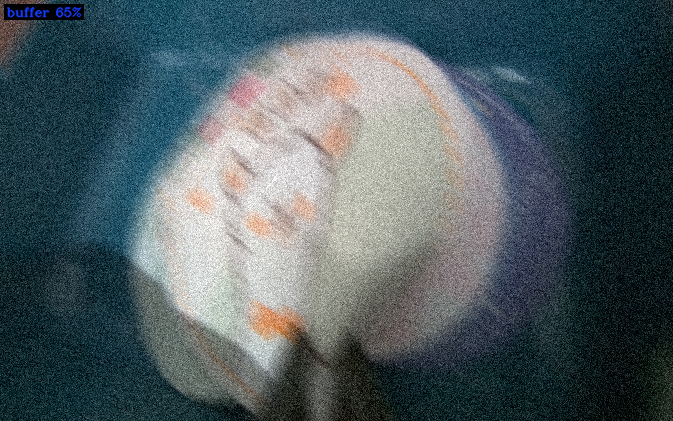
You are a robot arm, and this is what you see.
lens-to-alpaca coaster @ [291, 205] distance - 11.2 centimetres
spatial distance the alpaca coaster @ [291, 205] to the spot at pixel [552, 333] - 14.5 centimetres
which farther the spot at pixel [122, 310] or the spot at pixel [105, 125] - the spot at pixel [105, 125]
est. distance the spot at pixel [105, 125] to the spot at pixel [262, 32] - 15.3 centimetres
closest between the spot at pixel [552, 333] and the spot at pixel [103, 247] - the spot at pixel [552, 333]
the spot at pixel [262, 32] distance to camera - 18.3 centimetres
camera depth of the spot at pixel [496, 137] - 13.2 centimetres
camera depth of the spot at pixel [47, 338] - 16.3 centimetres
